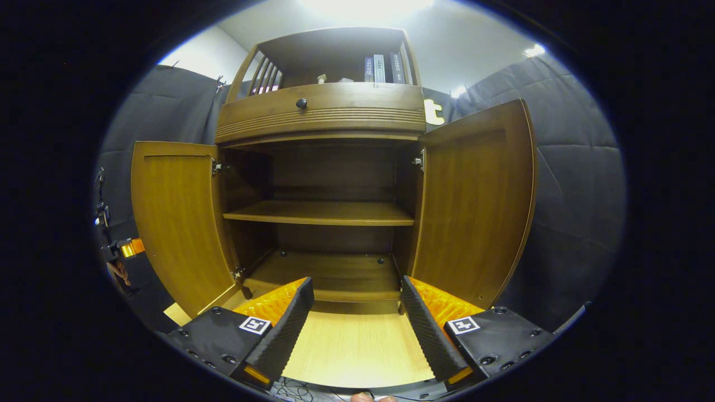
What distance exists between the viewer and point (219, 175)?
32.8cm

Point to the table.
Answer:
(358,345)

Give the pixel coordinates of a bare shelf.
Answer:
(321, 213)

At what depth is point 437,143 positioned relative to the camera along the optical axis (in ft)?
0.842

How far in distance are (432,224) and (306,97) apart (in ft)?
1.130

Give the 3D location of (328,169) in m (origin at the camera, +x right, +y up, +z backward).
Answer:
(-0.106, 0.143, -0.611)

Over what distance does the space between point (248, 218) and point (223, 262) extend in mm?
165

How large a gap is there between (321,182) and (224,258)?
0.428m

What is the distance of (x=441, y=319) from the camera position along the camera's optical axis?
0.072m

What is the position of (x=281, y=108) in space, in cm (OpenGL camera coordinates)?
(-14.2, 20.4, -26.2)

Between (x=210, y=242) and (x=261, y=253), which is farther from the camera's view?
(x=261, y=253)

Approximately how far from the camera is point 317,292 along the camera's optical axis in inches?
16.90

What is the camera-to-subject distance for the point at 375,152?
1.979ft

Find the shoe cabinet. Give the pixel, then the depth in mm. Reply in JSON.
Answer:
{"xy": [321, 111], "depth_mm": 267}

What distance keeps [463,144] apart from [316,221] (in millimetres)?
308

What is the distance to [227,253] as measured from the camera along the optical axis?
1.191 ft

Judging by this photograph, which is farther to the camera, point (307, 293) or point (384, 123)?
point (384, 123)

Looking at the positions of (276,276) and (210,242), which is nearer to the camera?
(210,242)

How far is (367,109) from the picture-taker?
26.8 cm

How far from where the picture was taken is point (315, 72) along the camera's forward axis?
539 mm
